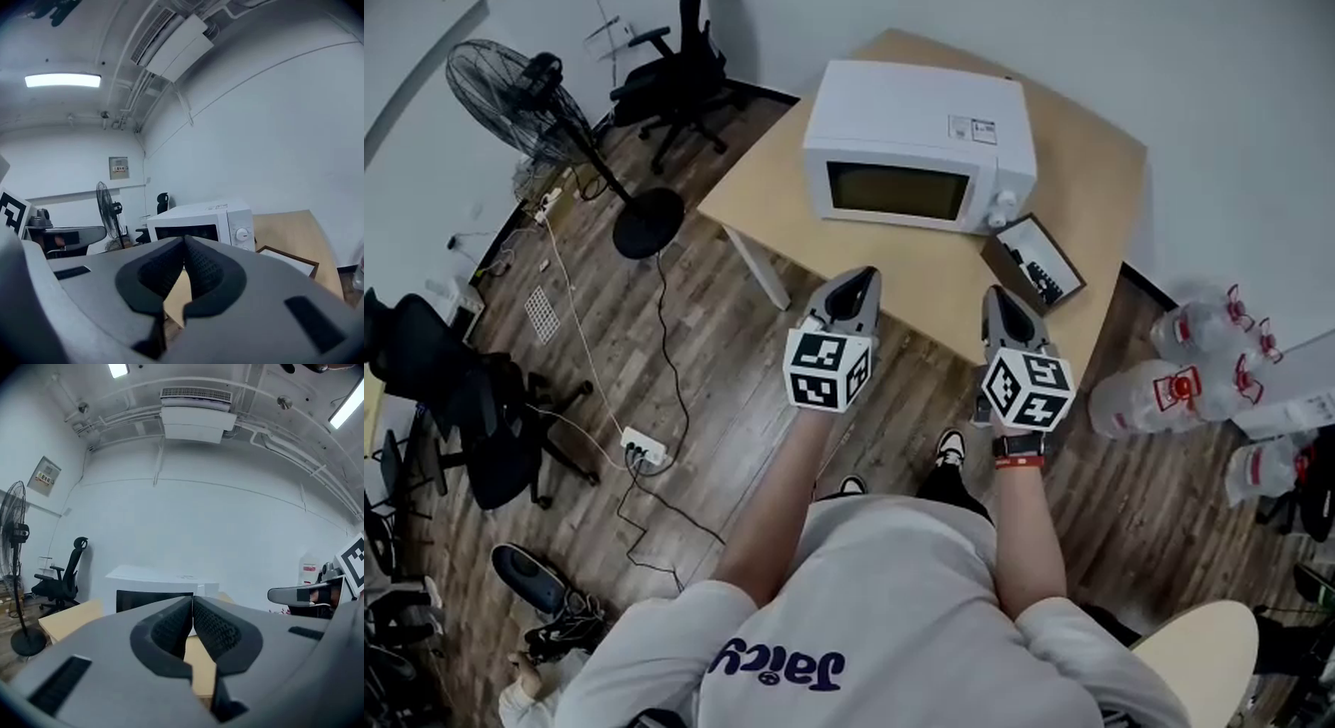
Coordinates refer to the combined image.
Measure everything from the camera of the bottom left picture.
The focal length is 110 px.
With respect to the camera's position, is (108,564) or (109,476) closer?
(108,564)

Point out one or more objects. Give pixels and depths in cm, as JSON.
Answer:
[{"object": "oven", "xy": [144, 581], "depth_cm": 37.5}]

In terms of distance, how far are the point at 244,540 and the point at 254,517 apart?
40.2cm

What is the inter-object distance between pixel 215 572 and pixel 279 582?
104.4cm

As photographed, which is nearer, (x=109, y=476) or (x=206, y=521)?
(x=206, y=521)

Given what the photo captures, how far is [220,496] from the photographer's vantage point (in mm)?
1395

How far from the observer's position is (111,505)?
149.2 centimetres

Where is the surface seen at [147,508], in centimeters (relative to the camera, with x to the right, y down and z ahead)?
(-48.8, -52.9, 143.9)

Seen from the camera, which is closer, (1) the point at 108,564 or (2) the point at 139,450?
(1) the point at 108,564

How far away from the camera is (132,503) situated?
146.8cm

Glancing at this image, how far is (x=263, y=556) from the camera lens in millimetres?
1257

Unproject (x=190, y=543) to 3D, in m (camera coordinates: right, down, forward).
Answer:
(0.101, -0.022, 1.343)

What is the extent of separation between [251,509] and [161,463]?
1.621 meters

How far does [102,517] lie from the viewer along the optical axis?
1478mm

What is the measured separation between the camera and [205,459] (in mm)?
1491

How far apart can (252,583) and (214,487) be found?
145.6cm

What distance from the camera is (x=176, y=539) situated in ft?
4.463

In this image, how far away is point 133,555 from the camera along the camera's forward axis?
1379mm
